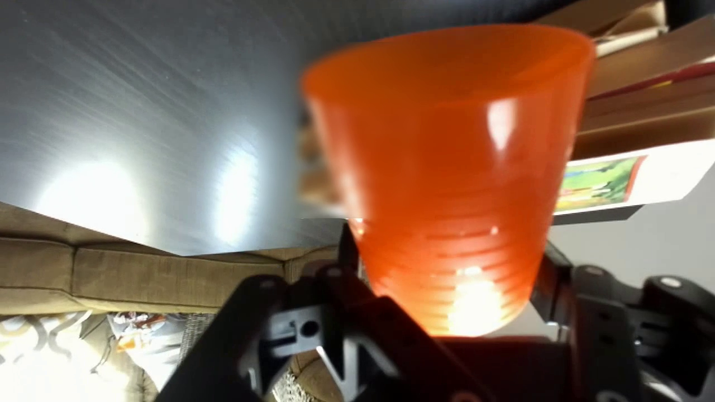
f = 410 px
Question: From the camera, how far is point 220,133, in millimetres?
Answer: about 250 mm

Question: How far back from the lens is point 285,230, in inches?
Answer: about 18.0 in

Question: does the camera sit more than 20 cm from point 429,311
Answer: no

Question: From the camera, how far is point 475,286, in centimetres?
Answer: about 12.2 cm

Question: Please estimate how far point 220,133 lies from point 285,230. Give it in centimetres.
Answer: about 21.9 cm

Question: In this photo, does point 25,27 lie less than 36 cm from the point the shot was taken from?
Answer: yes

